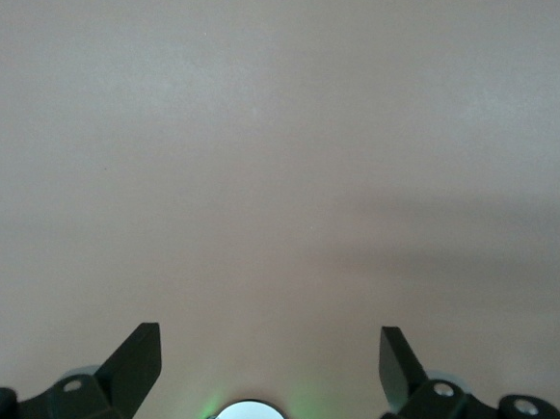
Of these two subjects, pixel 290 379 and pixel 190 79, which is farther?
pixel 290 379

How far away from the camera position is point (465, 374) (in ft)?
2.203

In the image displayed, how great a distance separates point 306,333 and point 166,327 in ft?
0.834

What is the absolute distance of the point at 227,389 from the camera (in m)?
0.702

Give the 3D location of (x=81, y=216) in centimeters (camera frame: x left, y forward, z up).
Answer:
(33.9, 64.7, -1.1)

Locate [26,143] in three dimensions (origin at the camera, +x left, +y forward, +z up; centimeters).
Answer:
(41.8, 62.7, 11.0)

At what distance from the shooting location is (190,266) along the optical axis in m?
0.655

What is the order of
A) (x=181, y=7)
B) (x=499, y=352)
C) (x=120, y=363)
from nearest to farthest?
1. (x=120, y=363)
2. (x=181, y=7)
3. (x=499, y=352)

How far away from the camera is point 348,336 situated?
0.667 m

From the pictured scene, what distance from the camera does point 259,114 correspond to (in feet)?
1.959

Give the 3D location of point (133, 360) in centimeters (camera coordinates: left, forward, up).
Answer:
(5.0, 12.8, -5.1)

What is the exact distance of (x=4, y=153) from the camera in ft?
2.075

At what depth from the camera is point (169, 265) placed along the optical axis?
25.87 inches

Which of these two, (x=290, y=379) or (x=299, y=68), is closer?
(x=299, y=68)

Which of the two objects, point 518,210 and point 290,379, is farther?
point 290,379

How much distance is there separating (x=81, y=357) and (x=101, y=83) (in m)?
0.495

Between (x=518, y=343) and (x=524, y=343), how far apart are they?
1.2 centimetres

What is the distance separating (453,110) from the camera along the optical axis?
580 mm

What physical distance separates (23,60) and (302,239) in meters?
0.530

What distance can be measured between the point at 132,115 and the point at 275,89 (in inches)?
9.22

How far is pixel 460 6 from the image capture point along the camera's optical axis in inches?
21.63

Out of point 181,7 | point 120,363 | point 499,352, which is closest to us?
point 120,363

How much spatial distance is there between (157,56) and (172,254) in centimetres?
32.5
